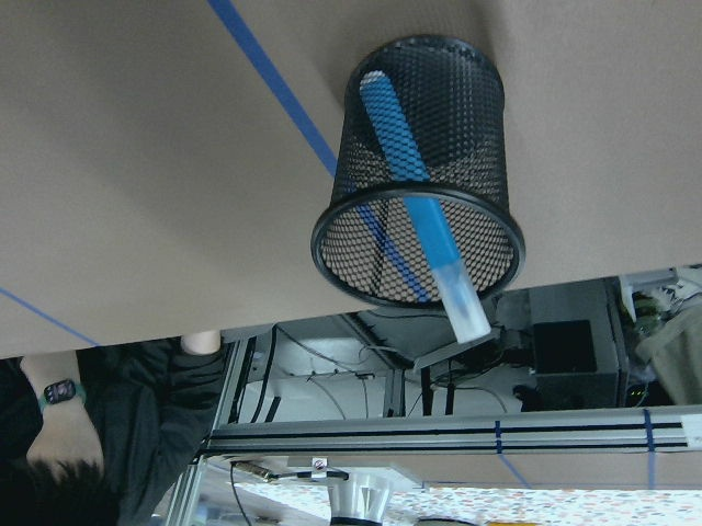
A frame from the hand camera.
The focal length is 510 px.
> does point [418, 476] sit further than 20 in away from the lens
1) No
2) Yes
2)
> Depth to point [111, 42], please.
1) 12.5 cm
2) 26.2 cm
2)
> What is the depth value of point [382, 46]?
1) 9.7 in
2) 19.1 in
1)
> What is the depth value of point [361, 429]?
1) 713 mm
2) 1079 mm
2)
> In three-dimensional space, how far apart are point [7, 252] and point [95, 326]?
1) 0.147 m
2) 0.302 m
1)
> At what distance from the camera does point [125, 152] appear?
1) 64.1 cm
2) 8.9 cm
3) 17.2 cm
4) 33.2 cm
4)
